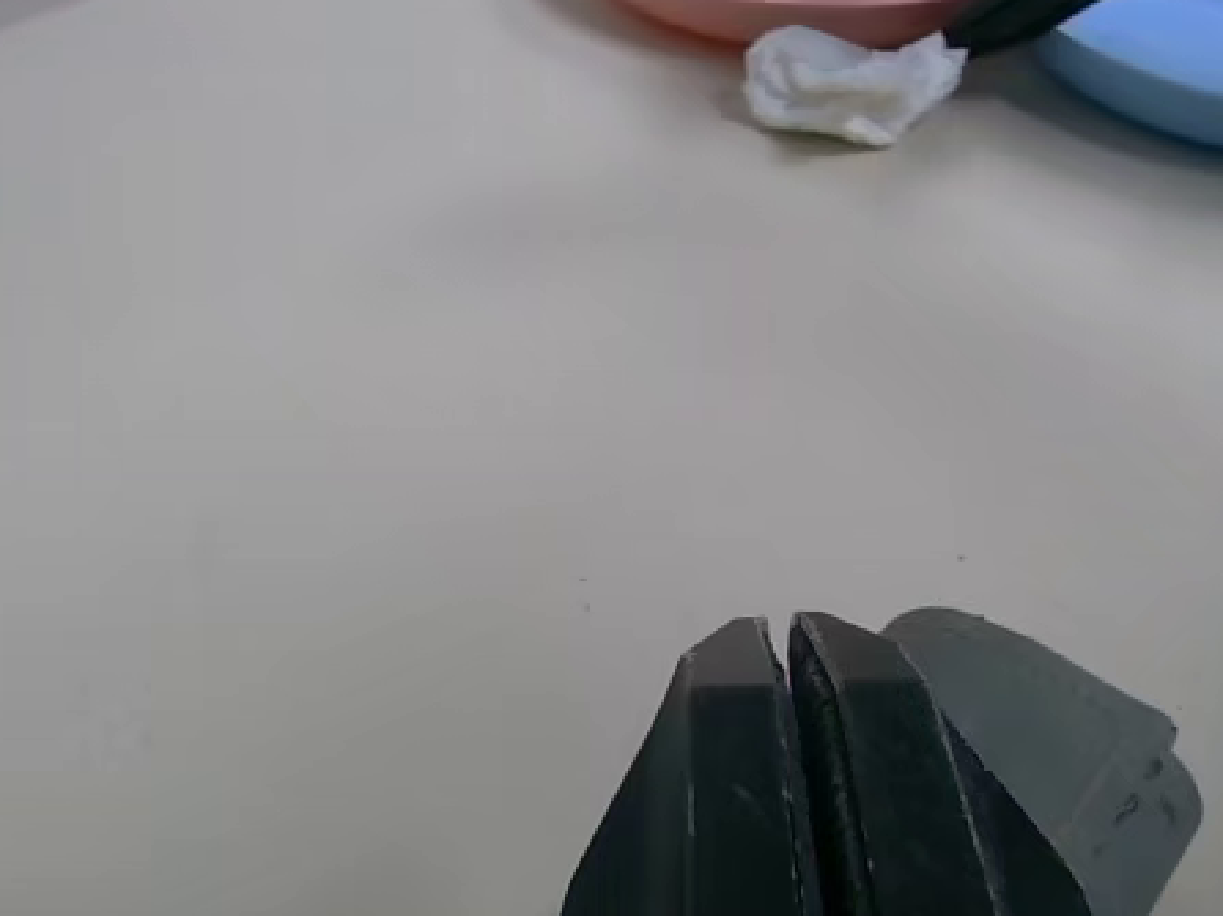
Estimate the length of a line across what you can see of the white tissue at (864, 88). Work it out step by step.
Actual span ~ 6.9 cm
Edges: (745, 83), (951, 92)
Span in pixels = sqrt((951 - 745)**2 + (92 - 83)**2) = 206 px
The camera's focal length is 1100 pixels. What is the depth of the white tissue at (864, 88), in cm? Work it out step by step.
Depth = focal length * actual span / span in pixels = 1100 * 6.9 / 206 = 36.8 cm
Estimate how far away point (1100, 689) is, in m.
0.167
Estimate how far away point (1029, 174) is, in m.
0.354
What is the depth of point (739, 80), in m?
0.395
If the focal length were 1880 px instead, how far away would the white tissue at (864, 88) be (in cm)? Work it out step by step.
Depth = focal length * actual span / span in pixels = 1880 * 6.9 / 206 = 63.0 cm
